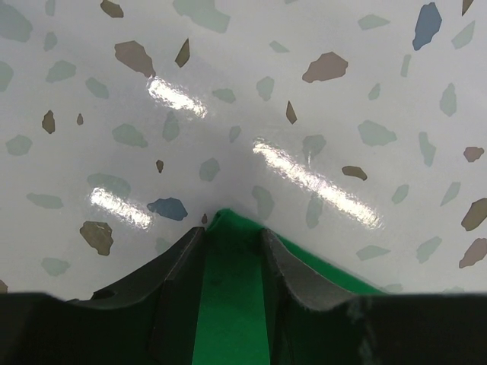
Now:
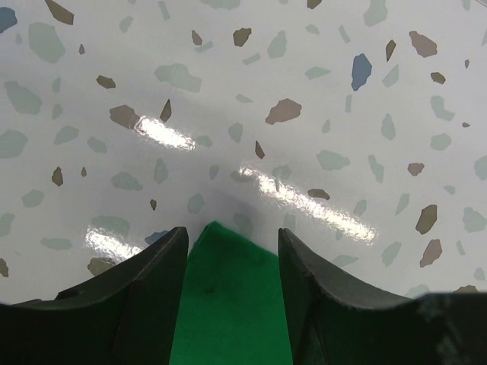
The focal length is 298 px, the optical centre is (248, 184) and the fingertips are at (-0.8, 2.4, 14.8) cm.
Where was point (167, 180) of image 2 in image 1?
[177, 139]
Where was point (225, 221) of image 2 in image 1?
[242, 195]
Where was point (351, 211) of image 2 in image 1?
[390, 196]
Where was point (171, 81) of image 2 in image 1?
[193, 16]
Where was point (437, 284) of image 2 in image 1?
[475, 287]
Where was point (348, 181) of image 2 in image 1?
[392, 161]
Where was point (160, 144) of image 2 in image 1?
[172, 94]
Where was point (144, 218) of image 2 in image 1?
[147, 181]
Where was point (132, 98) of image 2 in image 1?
[143, 33]
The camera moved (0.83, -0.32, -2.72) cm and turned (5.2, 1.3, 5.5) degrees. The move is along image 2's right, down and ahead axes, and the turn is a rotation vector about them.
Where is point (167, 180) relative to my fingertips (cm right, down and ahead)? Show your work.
Same point in image 1: (177, 139)
Lens distortion: small
Without the rotation = (177, 139) rotated by (-5.2, -1.3, -5.5) degrees = (168, 173)
Disparity in y = 173 - 180 = -7 px, too small to triangulate
Depth ~ 17.1 cm
Right of the camera = (x - centre x) * depth / focal length = (167 - 248) * 17.1 / 298 = -4.6 cm
Down from the camera = (y - centre y) * depth / focal length = (180 - 184) * 17.1 / 298 = -0.2 cm
From the fingertips = (right, down, depth) - fingertips = (-4.6, -0.2, 17.1) - (-0.8, 2.4, 14.8) = (-3.8, -2.6, 2.3) cm
Is that point where the fingertips would close? no
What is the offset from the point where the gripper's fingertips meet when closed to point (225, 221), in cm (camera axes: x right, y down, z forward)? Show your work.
Same point in image 1: (242, 195)
Lens distortion: small
Without the rotation = (242, 195) rotated by (-5.2, -1.3, -5.5) degrees = (238, 223)
Disparity in x = 238 - 225 = 13 px
Pixels from centre = 238 - 248 = -10 px
Depth = (focal length * move right - pixels from centre * move ahead) / disparity = (298 * 0.83 - (-10) * (-2.72)) / 13 = (247.34 - 27.2) / 13 = 220.14 / 13 = 16.9 cm
Right of the camera = (x - centre x) * depth / focal length = (225 - 248) * 16.9 / 298 = -1.3 cm
Down from the camera = (y - centre y) * depth / focal length = (221 - 184) * 16.9 / 298 = 2.1 cm
From the fingertips = (right, down, depth) - fingertips = (-1.3, 2.1, 16.9) - (-0.8, 2.4, 14.8) = (-0.5, -0.3, 2.1) cm
Is that point where the fingertips would close? no
